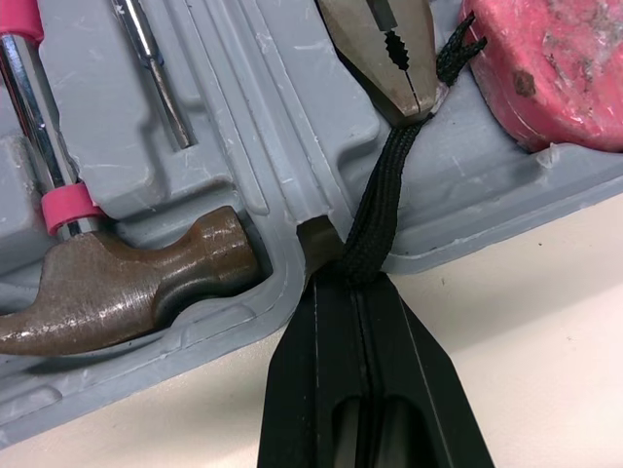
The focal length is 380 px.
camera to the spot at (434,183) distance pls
3.8 in
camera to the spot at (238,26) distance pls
3.6 in
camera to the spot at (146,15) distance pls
3.7 in
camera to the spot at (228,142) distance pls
3.4 in
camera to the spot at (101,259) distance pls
3.4 in
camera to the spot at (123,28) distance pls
3.6 in
